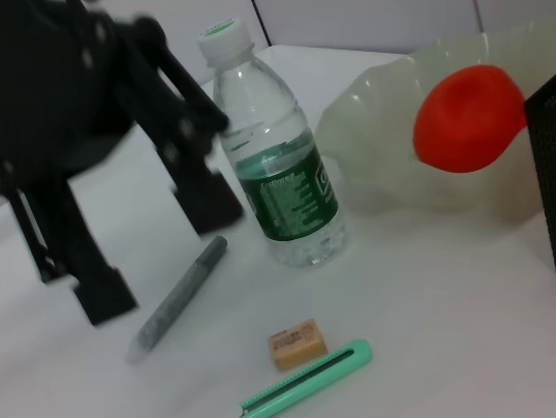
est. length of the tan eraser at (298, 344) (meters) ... 0.033
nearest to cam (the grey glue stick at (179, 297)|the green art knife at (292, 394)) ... green art knife
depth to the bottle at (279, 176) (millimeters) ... 413
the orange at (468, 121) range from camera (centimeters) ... 43.9
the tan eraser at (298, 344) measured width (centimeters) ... 2.4
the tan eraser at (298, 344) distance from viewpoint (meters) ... 0.374
